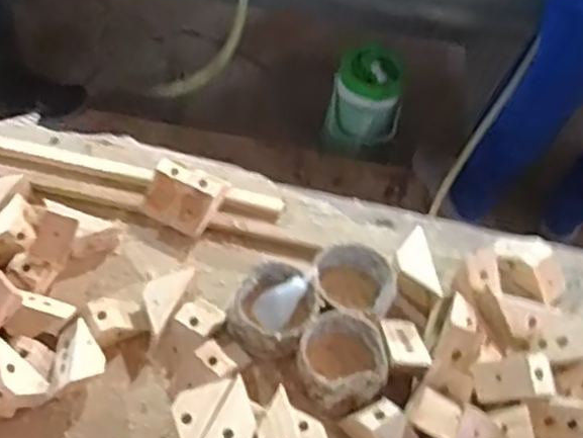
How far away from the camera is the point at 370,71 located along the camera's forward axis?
5.961 feet

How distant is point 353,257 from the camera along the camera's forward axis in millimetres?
775

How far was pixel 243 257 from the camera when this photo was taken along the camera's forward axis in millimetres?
783

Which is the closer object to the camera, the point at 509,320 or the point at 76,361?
the point at 76,361

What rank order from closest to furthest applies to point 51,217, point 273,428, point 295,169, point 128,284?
point 273,428
point 51,217
point 128,284
point 295,169

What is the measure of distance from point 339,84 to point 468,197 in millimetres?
431

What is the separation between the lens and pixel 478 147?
5.045 feet

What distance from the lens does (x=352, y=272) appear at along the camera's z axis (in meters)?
0.78

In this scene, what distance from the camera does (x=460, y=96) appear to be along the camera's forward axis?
2153 mm

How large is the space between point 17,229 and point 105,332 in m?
0.15

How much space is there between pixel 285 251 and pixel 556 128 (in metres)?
0.99

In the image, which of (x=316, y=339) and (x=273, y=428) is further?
(x=316, y=339)

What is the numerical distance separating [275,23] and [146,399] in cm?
172.2

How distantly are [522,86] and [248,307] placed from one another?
951 millimetres

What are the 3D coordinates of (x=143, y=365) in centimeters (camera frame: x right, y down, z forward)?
(-14.4, 14.3, 70.1)

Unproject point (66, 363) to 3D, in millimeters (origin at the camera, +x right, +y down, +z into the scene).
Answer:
(-204, 131, 640)

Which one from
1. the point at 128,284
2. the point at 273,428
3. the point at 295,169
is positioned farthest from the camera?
the point at 295,169

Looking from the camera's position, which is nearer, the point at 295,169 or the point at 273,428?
the point at 273,428

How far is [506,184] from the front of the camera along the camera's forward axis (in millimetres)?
1721

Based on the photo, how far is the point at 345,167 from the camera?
1.84 metres

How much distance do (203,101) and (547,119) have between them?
0.86m

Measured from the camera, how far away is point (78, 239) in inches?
29.29

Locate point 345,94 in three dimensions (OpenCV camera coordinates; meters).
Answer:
(0.121, -0.294, 1.817)
